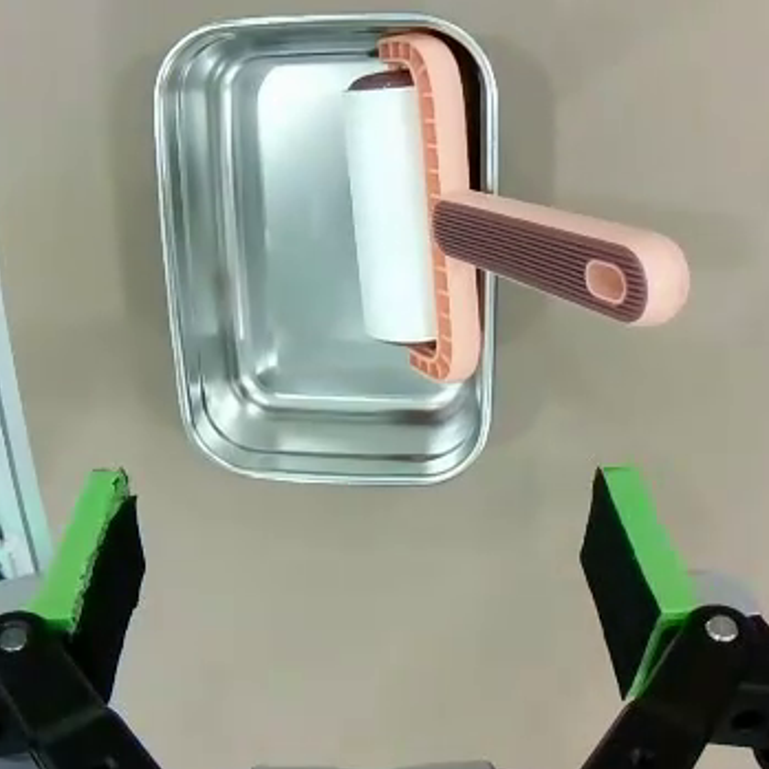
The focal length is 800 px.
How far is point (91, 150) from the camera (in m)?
0.355
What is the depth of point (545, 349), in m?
0.357
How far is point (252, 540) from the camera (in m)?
0.404
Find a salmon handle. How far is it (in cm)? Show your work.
Pixel: (556, 254)
Opposite edges: (550, 295), (570, 213)
Span in the image = √((570 − 550)² + (295 − 213)²) = 84 px
Actual span ≈ 2.4 cm
Depth = focal length × actual span ÷ span in the image = 800 × 2.4 ÷ 84 = 22.9 cm
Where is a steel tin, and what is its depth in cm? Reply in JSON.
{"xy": [245, 267], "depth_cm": 35.7}
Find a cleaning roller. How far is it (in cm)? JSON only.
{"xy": [384, 208], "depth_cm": 30.2}
